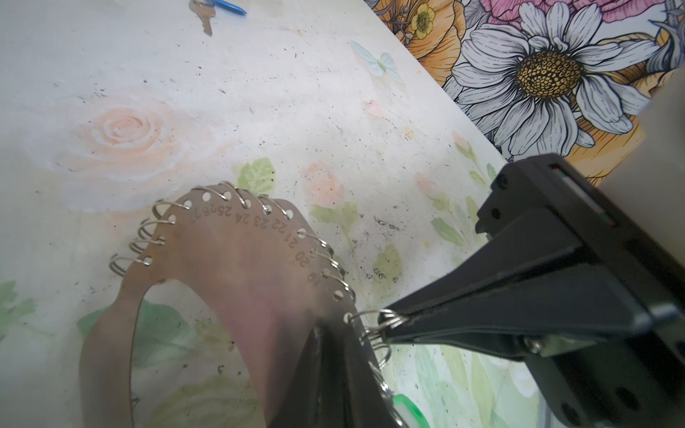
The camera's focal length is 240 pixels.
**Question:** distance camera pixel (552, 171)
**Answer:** ~4.3 inches

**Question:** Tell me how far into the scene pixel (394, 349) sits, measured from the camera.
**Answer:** ~7.3 inches

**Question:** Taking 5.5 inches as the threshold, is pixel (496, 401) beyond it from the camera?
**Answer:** yes

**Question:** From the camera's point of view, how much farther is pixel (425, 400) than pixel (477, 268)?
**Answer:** ~3.3 inches

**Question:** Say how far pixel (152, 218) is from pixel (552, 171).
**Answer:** ~8.6 inches

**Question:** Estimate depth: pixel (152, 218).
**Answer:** ~6.0 inches

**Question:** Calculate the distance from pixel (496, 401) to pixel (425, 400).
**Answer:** ~3.2 inches

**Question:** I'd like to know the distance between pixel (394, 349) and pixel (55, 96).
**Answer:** ~11.4 inches

